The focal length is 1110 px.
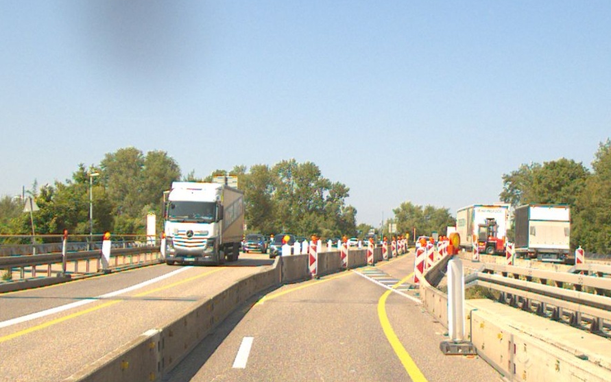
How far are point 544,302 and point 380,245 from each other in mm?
54481

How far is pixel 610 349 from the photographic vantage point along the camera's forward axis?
14.0 metres

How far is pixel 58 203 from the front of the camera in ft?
197

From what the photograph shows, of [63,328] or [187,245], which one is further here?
[187,245]

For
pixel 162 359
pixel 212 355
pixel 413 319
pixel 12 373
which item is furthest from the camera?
pixel 413 319

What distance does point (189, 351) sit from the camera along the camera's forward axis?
13779 millimetres

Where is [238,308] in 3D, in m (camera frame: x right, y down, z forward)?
(-1.35, 2.27, 22.45)

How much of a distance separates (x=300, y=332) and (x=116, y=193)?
53.3m

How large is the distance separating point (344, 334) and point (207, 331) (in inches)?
84.0

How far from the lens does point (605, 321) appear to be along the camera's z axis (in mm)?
18255

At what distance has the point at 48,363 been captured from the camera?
12.9 meters

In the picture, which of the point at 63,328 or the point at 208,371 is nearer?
the point at 208,371

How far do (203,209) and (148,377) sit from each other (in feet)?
150

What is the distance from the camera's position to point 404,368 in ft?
41.9

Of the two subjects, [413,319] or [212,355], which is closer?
[212,355]

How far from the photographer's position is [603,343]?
48.3 feet

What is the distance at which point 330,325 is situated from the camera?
18725mm

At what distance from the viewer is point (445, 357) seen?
1386 centimetres

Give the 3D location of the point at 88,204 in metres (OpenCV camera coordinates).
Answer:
(-11.88, 0.68, 61.01)

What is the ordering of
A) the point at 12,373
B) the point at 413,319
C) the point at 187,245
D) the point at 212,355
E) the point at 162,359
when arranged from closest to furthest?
the point at 162,359 < the point at 12,373 < the point at 212,355 < the point at 413,319 < the point at 187,245

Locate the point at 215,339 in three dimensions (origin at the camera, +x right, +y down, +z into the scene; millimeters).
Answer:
(-1299, 2046, 15983)

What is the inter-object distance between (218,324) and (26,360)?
541cm

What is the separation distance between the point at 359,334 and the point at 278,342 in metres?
1.77
